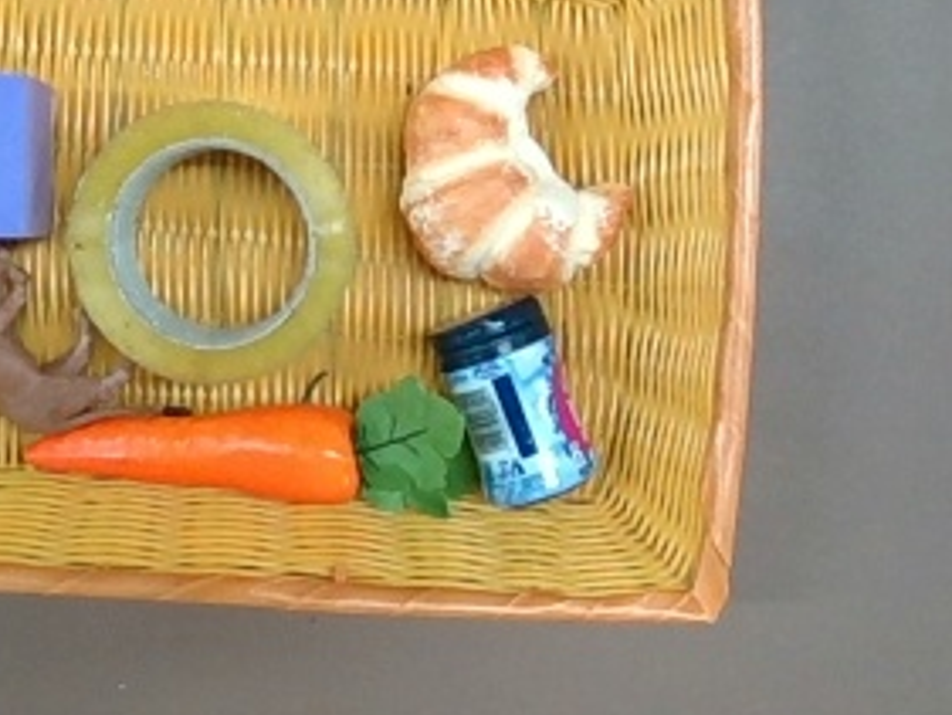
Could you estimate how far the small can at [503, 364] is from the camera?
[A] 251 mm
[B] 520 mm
B
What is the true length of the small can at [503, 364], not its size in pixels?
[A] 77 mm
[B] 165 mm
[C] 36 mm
A
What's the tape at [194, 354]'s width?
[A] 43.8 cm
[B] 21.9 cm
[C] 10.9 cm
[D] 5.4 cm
C
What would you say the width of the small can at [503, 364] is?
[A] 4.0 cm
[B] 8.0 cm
A
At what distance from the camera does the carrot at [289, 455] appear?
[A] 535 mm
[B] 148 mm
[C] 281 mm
A
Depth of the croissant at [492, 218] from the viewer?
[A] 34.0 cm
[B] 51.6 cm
B
